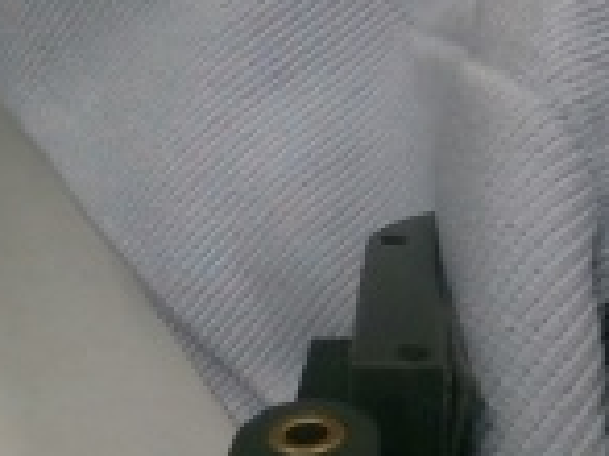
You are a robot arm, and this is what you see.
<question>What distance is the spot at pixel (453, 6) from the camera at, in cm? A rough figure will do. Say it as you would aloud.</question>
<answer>Twelve centimetres.</answer>
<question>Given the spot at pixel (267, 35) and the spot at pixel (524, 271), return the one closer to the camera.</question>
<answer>The spot at pixel (524, 271).</answer>
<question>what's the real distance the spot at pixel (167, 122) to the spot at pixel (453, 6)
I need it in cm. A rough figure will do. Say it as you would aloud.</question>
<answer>Four centimetres.</answer>
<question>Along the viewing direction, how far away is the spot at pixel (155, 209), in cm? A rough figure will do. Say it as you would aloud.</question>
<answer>Twelve centimetres.</answer>
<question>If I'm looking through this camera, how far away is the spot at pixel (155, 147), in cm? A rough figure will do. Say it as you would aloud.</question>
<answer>Thirteen centimetres.</answer>
